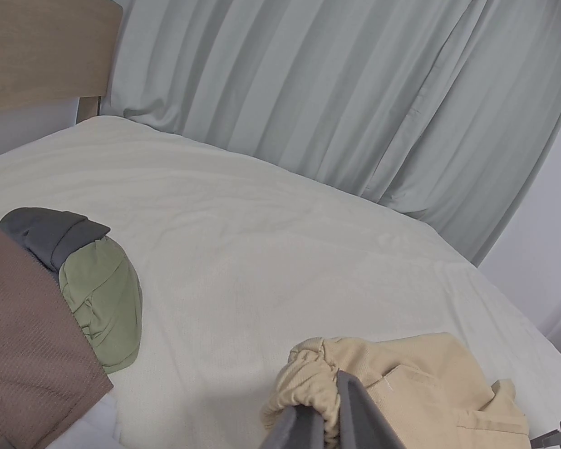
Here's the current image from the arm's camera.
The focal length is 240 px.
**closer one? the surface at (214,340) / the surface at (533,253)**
the surface at (214,340)

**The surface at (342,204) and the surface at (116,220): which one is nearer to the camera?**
the surface at (116,220)

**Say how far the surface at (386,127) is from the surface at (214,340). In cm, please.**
~127 cm

